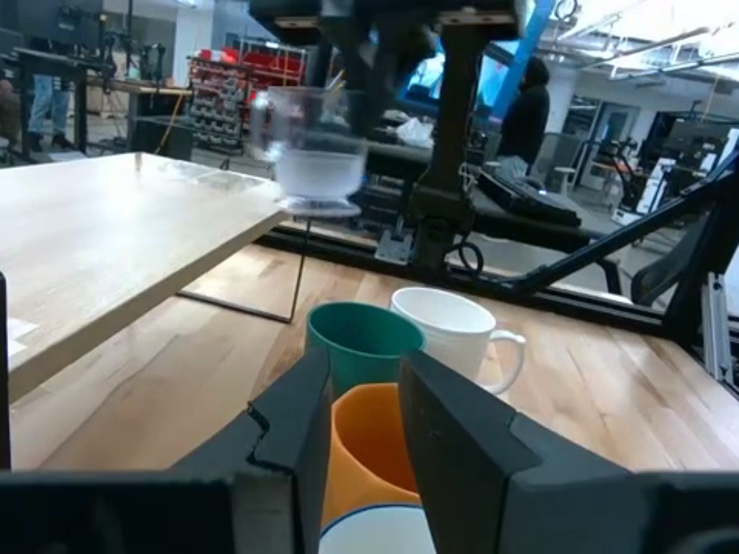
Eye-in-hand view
Q: Sweeping your eyes across this photo in one direction, from which side, left or right, should you start so that the handle @ (499, 336) is seen before the dark green cup @ (367, 336)?
A: right
Q: Does a push to the left in the image carry the dark green cup @ (367, 336) toward or away from the handle @ (499, 336)?
A: away from
